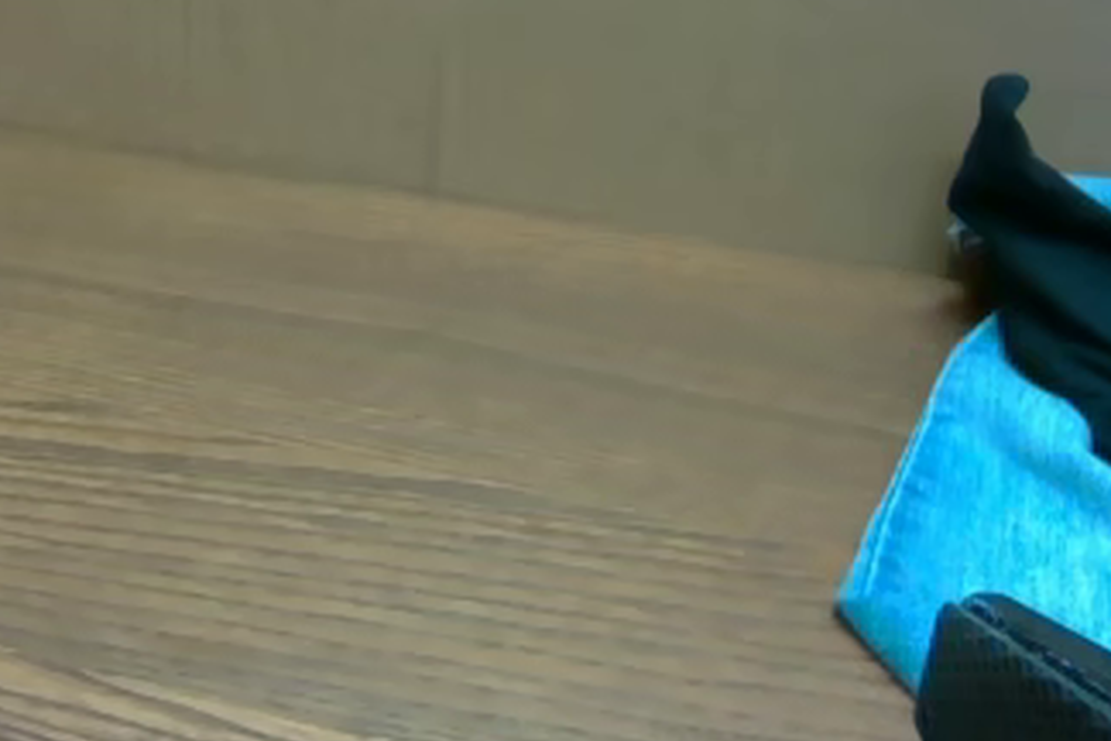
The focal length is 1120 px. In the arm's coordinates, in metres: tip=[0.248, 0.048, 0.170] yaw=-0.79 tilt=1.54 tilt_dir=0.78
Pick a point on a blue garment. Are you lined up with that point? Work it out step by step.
Blue garment: pixel (1013, 519)
Going straight down, the gripper lands: below the picture
Error right in the picture ≈ 0.234 m
Error up in the picture ≈ 0.248 m
Picture right, in the arm's axes = (cos(yaw), sin(yaw)) = (cos(-0.79), sin(-0.79)) = (0.704, -0.710)
Picture up, in the arm's axes = (-sin(yaw), cos(yaw)) = (0.710, 0.704)
Move = error right × picture right + error up × picture up = 0.234 × (0.704, -0.710) + 0.248 × (0.710, 0.704) = (0.341, 0.008) m
Goal = tip + move = (0.248, 0.048) + (0.341, 0.008) = (0.589, 0.056) m
Length of the move = √(0.341² + 0.008²) = 0.341 m
Lined up (within 0.02 m)? 0.341 ≥ 0.02, so no
